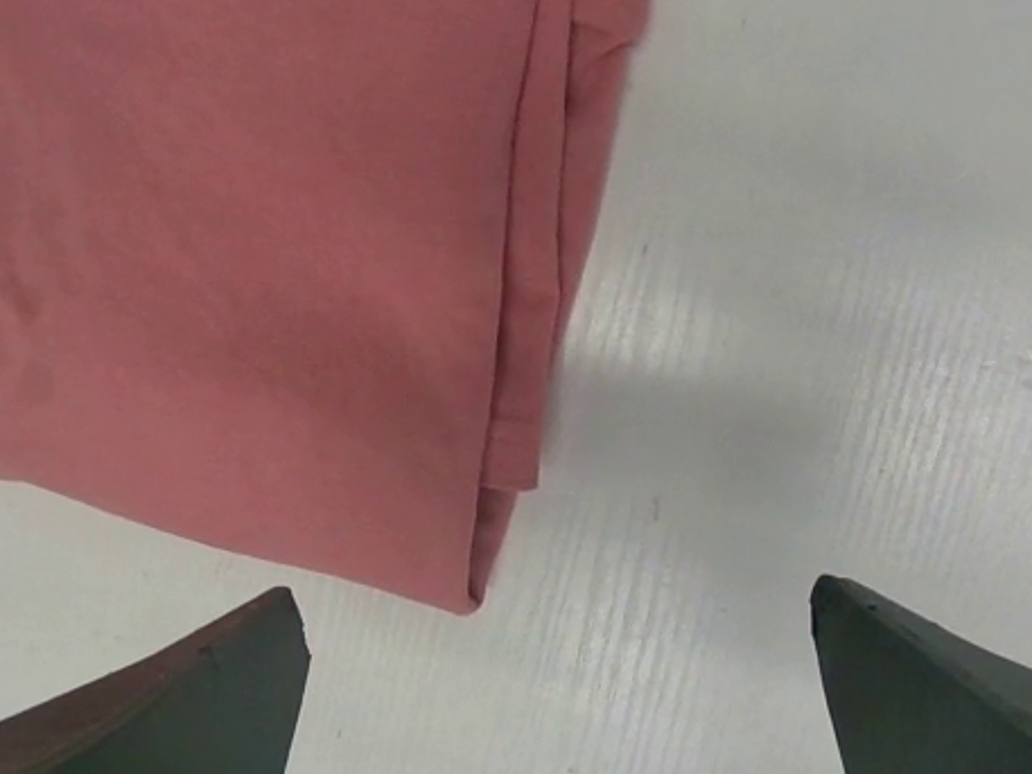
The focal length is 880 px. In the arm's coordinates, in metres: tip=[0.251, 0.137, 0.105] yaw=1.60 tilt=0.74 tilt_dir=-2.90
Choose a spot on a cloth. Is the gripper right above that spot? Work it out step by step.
Cloth: pixel (215, 231)
Spot straight below the gripper: (629, 507)
Error right in the picture ~ -0.115 m
Error up in the picture ~ 0.074 m
Picture right, in the arm's axes = (cos(yaw), sin(yaw)) = (cos(1.60), sin(1.60)) = (-0.029, 1.000)
Picture up, in the arm's axes = (-sin(yaw), cos(yaw)) = (-1.000, -0.029)
Move = error right * picture right + error up * picture up = -0.115 * (-0.029, 1.000) + 0.074 * (-1.000, -0.029) = (-0.071, -0.117) m
New position = tip + move = (0.251, 0.137) + (-0.071, -0.117) = (0.180, 0.020) m
Distance to move = sqrt((-0.071)**2 + (-0.117)**2) = 0.137 m
Lined up (within 0.02 m)? 0.137 >= 0.02, so no
